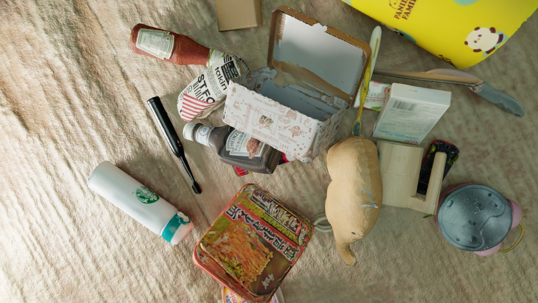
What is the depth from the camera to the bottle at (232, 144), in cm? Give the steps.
Edge pixels: (185, 124), (275, 168)
Real span parallel to the image plane ≈ 18.3 cm
Span in pixels = √((275 - 185)² + (168 - 124)²) = 100 px
Focal length ≈ 390 px
Depth = focal length × real span / span in pixels = 390 × 18.3 / 100 = 71.4 cm
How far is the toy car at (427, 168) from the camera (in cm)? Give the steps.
Edge pixels: (448, 142), (422, 194)
Real span parallel to the image plane ≈ 10.5 cm
Span in pixels = √((448 - 422)² + (194 - 142)²) = 58 px
Depth = focal length × real span / span in pixels = 390 × 10.5 / 58 = 70.6 cm
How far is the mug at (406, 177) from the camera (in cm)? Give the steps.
Edge pixels: (376, 146), (445, 162)
Real span parallel to the image plane ≈ 12.2 cm
Span in pixels = √((445 - 376)² + (162 - 146)²) = 71 px
Depth = focal length × real span / span in pixels = 390 × 12.2 / 71 = 67.0 cm
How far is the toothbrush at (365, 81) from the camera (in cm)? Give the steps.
Edge pixels: (378, 26), (353, 135)
Real span parallel to the image plane ≈ 18.6 cm
Span in pixels = √((378 - 353)² + (135 - 26)²) = 112 px
Depth = focal length × real span / span in pixels = 390 × 18.6 / 112 = 64.8 cm
